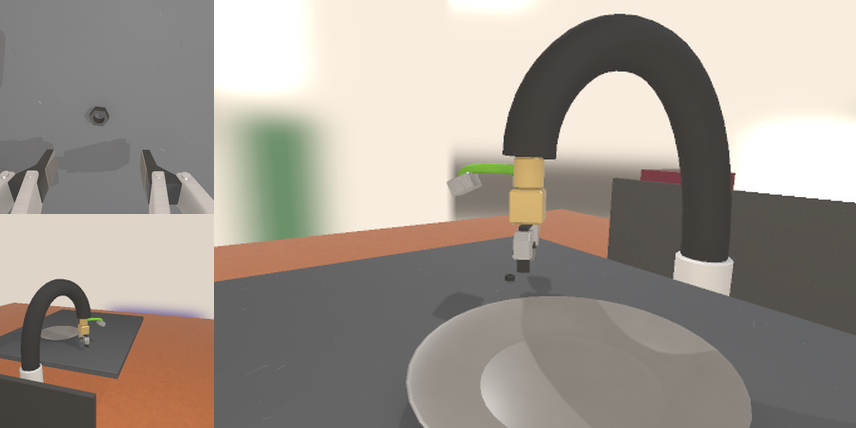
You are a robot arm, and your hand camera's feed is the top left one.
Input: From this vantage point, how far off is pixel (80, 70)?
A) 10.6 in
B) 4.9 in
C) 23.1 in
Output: B
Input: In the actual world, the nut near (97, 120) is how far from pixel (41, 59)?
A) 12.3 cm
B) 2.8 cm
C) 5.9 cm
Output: C
